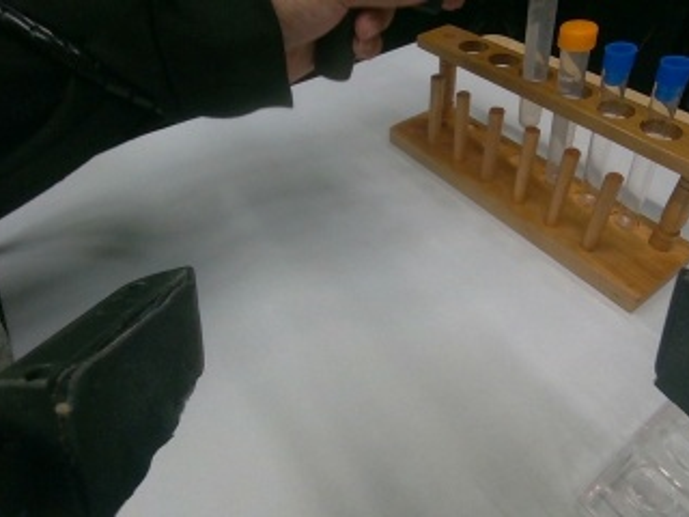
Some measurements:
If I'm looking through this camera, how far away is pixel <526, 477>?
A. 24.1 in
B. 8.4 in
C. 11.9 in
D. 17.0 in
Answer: B. 8.4 in
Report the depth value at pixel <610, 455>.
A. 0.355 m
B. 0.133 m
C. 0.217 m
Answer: C. 0.217 m
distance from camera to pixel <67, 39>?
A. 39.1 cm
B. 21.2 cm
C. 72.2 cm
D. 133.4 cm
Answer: B. 21.2 cm
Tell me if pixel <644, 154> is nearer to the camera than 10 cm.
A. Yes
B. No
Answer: B. No
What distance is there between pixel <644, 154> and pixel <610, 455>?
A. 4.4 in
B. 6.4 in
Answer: B. 6.4 in
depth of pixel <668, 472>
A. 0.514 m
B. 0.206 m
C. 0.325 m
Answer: B. 0.206 m
